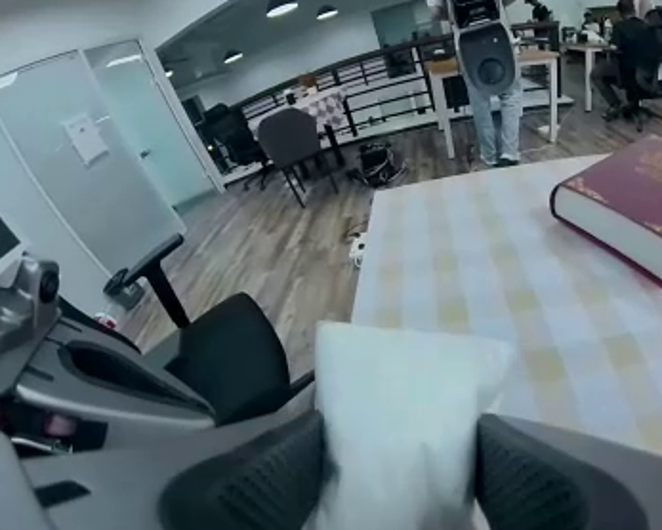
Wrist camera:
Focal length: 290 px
Input: From where this photo was taken, how far away is the spot at <153, 340> in feet? No need to be exact. Leave out the unit.
Output: 7
Input: Range to the spot at <565, 155> in feet? No need to be exact. Leave out the unit.
Output: 6
Input: Camera-to-spot at <439, 250> range in feet? No need to be exact. Leave out the unit.
Output: 1
Input: Is the spot at <243, 124> or the spot at <332, 216> the nearer one?
Output: spot at <332, 216>
